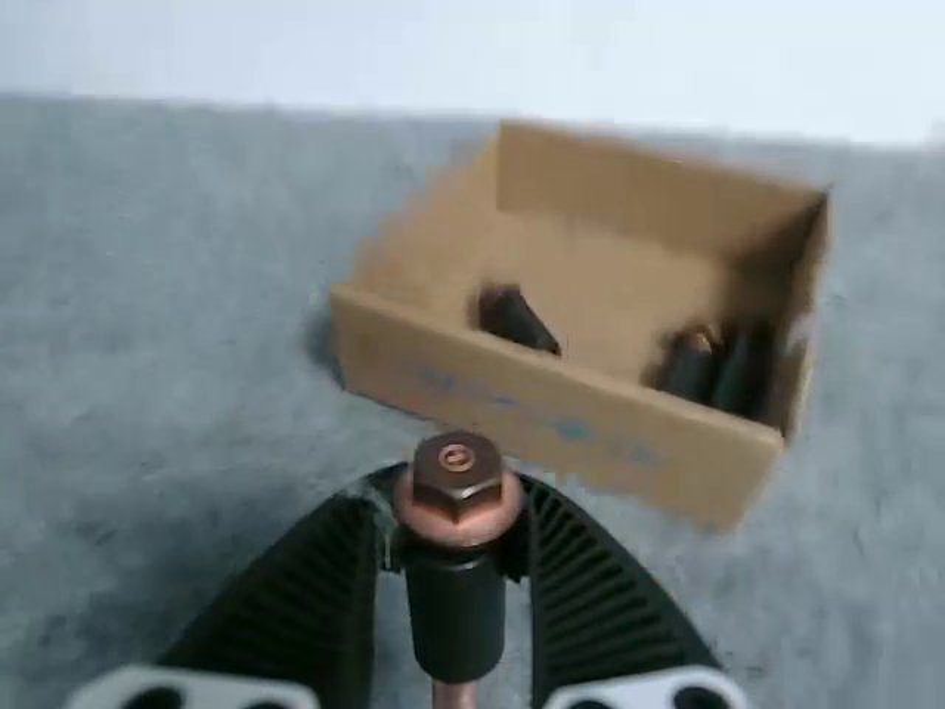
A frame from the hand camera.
> Is the brown cardboard box at pixel (628, 244) or the copper hex-headed bolt at pixel (458, 466) bigger in real life? Return JSON.
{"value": "brown cardboard box"}
> So if the brown cardboard box at pixel (628, 244) were to go to where the copper hex-headed bolt at pixel (458, 466) is, what's that move in the camera's left/right, up/down and forward/back? [cm] Count right and up and forward as positive. Return JSON.
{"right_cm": -7.5, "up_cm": -7.4, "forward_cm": -22.4}
